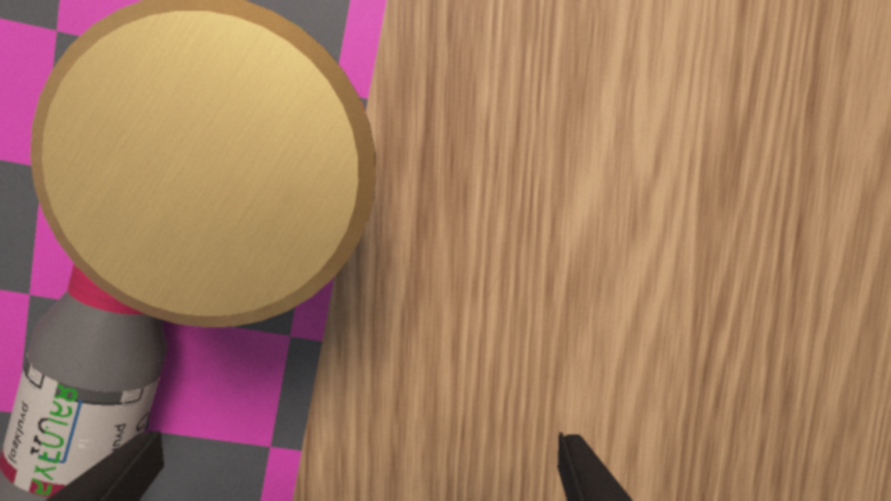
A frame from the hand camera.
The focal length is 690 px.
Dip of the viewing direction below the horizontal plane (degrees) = 76
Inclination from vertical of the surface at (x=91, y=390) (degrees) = 75
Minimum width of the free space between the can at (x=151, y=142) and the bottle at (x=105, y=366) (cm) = 1.9
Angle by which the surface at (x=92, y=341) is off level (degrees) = 25
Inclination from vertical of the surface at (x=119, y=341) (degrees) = 53
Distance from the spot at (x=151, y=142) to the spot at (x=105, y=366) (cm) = 11.0
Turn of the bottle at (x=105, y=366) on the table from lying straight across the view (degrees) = 70
